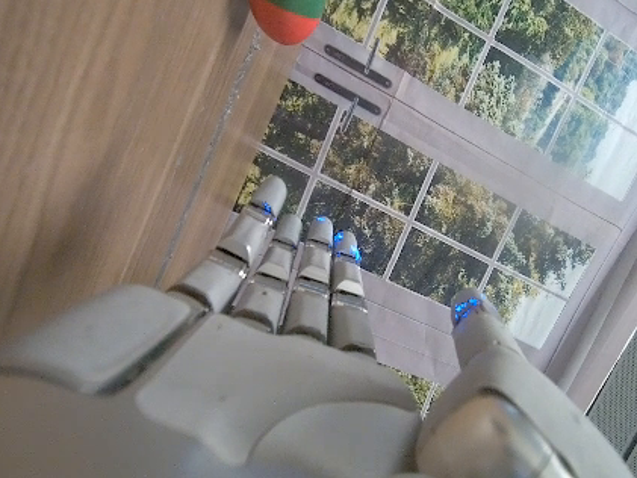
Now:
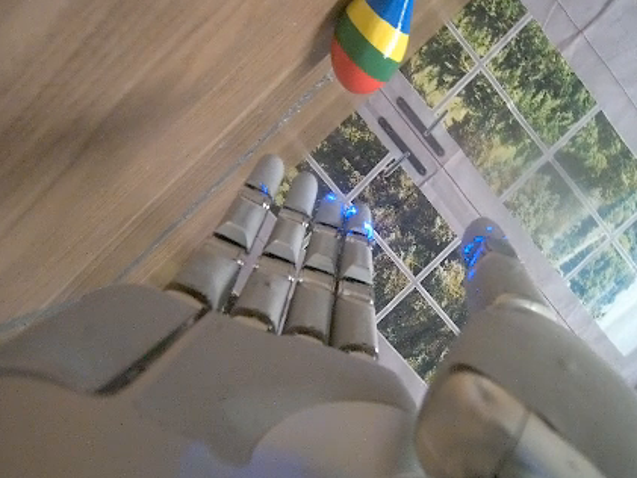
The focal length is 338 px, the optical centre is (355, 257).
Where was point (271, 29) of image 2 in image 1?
[185, 0]
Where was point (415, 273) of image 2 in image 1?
[406, 212]
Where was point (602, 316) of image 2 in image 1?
[590, 173]
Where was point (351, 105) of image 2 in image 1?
[283, 73]
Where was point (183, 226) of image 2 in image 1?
[170, 266]
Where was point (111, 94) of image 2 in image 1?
[46, 138]
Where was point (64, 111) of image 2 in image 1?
[2, 177]
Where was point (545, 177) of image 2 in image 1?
[494, 64]
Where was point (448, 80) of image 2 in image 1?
[368, 7]
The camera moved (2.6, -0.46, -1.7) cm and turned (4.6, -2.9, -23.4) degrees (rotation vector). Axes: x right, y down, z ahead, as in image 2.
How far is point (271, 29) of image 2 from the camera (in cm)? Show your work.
Match in image 1: (185, 0)
Lens distortion: small, but non-square pixels can throw off triangulation
Estimated depth ≈ 21.4 cm
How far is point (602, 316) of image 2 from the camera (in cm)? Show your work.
Match in image 1: (590, 173)
Lens distortion: small, but non-square pixels can throw off triangulation
Estimated depth ≈ 68.0 cm
